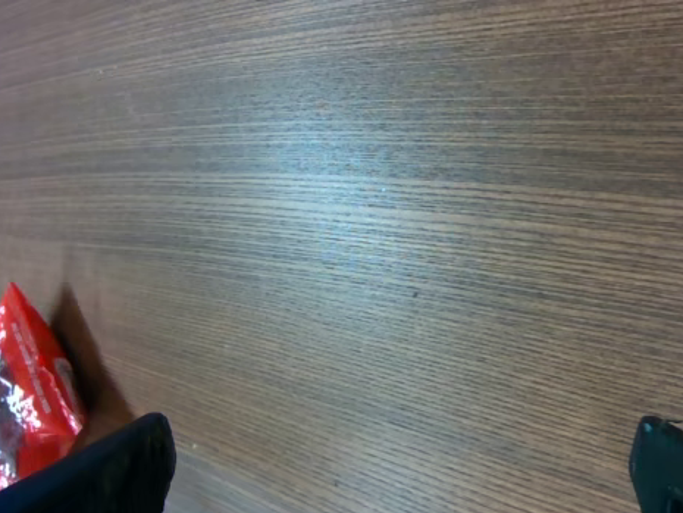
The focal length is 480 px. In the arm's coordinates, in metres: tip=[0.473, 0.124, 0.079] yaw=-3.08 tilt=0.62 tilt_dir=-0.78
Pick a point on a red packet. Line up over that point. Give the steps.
Red packet: at (19, 413)
Where the gripper would land: (507, 362)
Offset right in the picture ~ -0.266 m
Offset up in the picture ~ -0.047 m
Picture right, in the arm's axes = (cos(yaw), sin(yaw)) = (cos(-3.08), sin(-3.08)) = (-0.998, -0.062)
Picture up, in the arm's axes = (-sin(yaw), cos(yaw)) = (0.062, -0.998)
Move = offset right * picture right + offset up * picture up = -0.266 * (-0.998, -0.062) + (-0.047) * (0.062, -0.998) = (0.263, 0.063) m
Goal = tip + move = (0.473, 0.124) + (0.263, 0.063) = (0.736, 0.187) m
Distance to move = sqrt(0.263**2 + 0.063**2) = 0.270 m
Lined up to begin with (within 0.02 m)? 0.270 >= 0.02, so no
